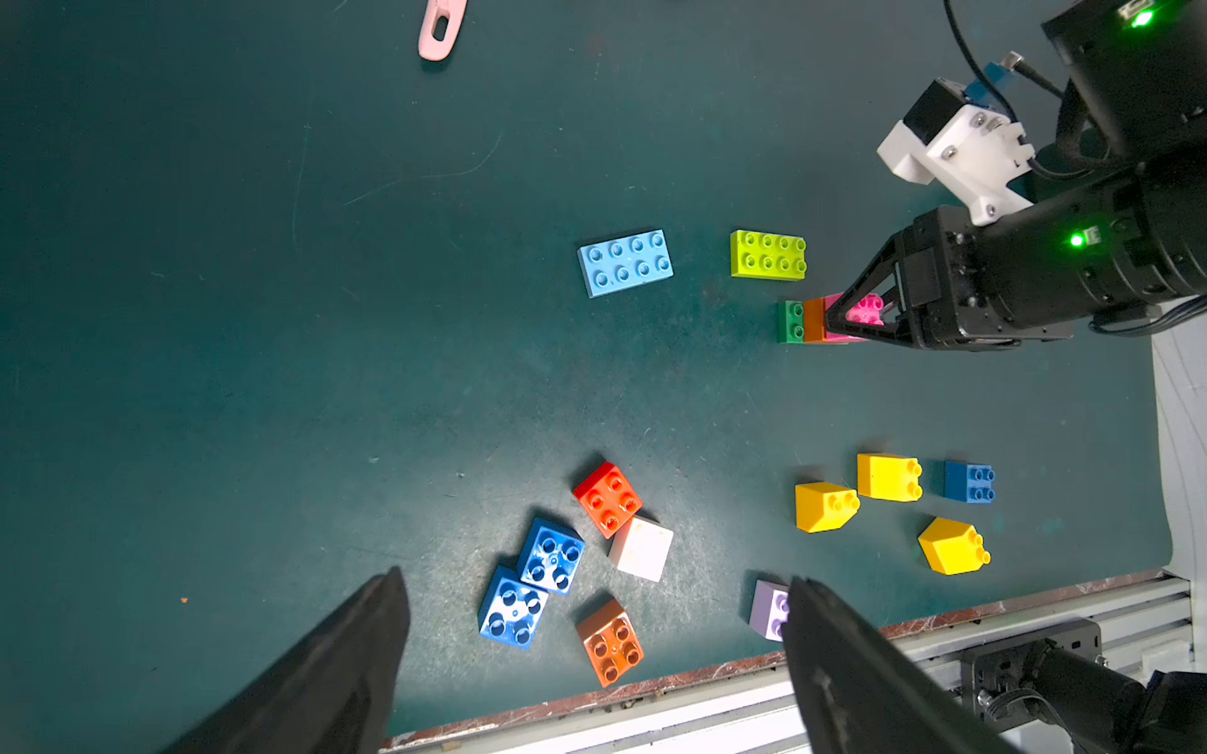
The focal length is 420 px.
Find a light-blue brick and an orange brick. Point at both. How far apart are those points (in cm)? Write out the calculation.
Light-blue brick: pixel (626, 262), depth ≈ 28.7 cm
Orange brick: pixel (605, 632), depth ≈ 26.8 cm
Offset in the image plane ≈ 22.5 cm
Depth offset = 28.7 - 26.8 = 1.9 cm
Straight-line distance = sqrt(offset in the image plane^2 + depth offset^2) = sqrt(22.5^2 + 1.9^2) = 22.6 cm
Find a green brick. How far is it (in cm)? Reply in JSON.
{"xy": [789, 310], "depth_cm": 32.5}
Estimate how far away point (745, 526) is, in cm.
31.7
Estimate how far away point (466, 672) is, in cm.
25.3
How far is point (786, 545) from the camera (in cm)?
32.8
